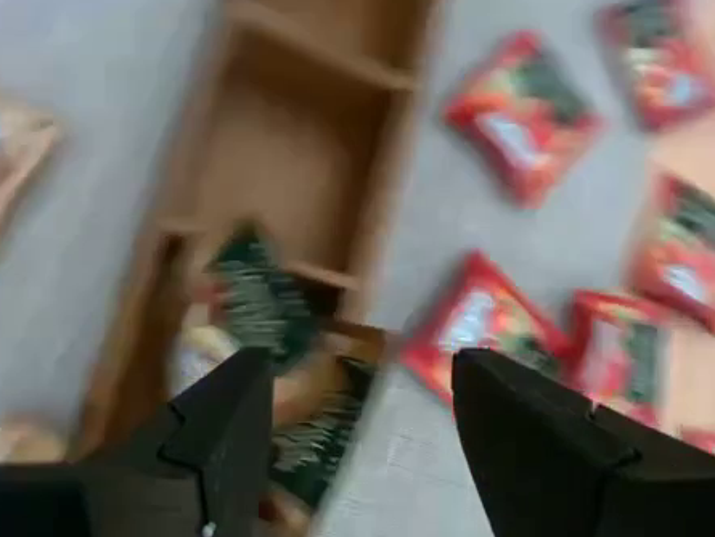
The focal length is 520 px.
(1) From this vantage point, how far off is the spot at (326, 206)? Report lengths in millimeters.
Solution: That's 227 mm.
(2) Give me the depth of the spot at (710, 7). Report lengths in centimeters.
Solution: Maybe 33.6 cm.
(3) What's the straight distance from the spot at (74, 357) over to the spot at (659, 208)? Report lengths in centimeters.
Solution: Around 30.7 cm, point to point.
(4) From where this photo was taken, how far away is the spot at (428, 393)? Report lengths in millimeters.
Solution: It's about 243 mm away.
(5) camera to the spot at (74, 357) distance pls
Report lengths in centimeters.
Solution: 18.7 cm from the camera.
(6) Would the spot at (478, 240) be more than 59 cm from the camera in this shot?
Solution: No.
